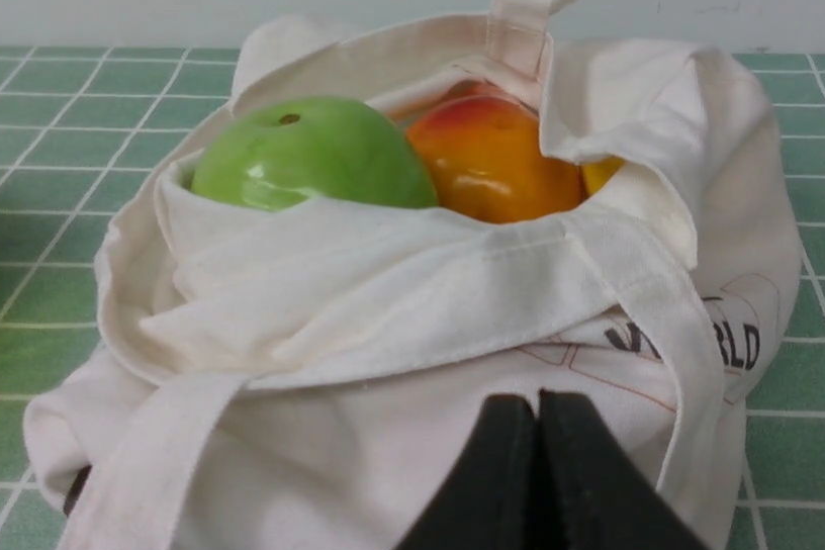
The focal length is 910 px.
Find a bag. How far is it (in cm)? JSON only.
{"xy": [318, 327], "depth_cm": 24.7}
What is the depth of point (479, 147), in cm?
31.5
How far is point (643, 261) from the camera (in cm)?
25.5
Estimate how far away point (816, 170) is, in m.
0.466
